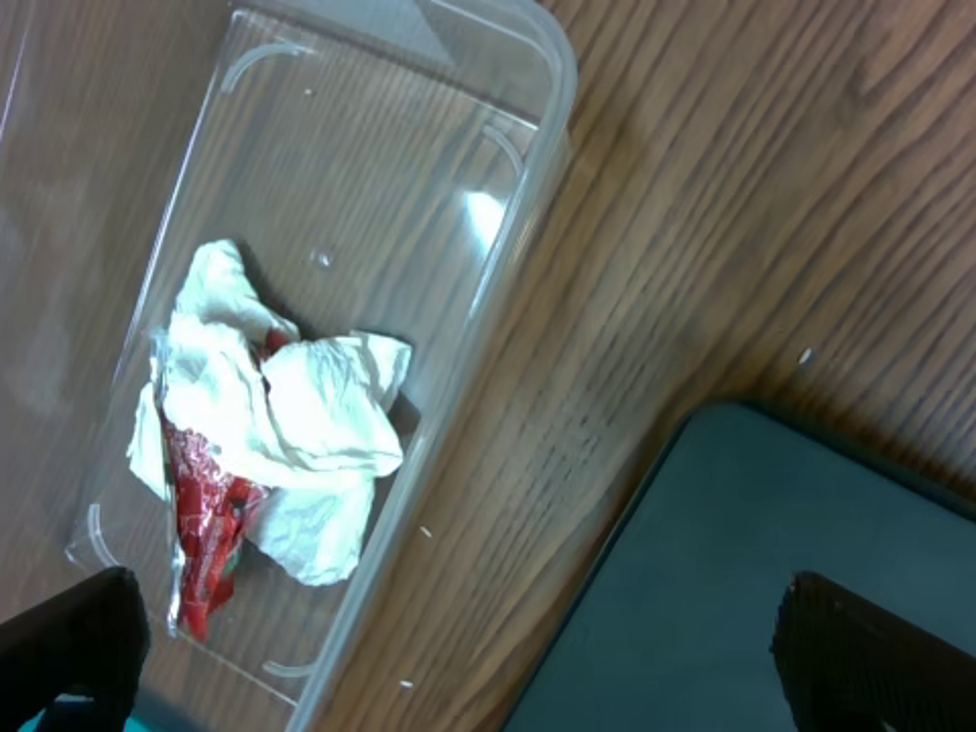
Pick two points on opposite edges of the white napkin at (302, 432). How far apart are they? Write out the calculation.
Actual size ≈ 9.9 cm
Opposite edges: (167, 354), (376, 476)
Size in the image = √((376 - 167)² + (476 - 354)²) = 242 px
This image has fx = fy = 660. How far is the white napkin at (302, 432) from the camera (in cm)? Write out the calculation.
Depth = focal length · actual size / size in the image = 660 · 9.9 / 242 = 27.0 cm
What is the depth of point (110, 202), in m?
0.291
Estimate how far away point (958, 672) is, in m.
0.064
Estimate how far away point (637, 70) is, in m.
0.242
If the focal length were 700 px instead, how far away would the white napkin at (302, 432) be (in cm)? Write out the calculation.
Depth = focal length · actual size / size in the image = 700 · 9.9 / 242 = 28.6 cm
